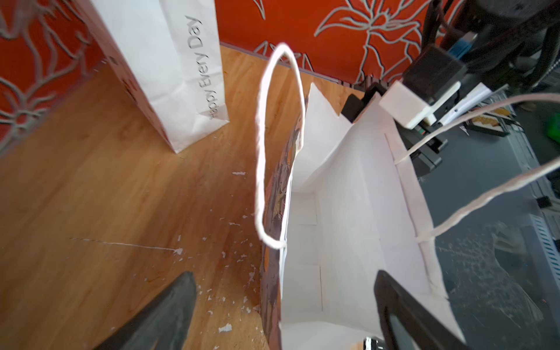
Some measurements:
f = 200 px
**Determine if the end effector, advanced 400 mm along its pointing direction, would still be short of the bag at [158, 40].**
no

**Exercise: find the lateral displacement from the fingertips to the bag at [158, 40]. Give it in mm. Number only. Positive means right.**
-168

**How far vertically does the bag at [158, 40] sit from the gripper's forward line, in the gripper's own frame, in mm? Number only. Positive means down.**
-114

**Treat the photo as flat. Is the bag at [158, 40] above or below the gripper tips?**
above

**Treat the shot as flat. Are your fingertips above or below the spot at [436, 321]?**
above

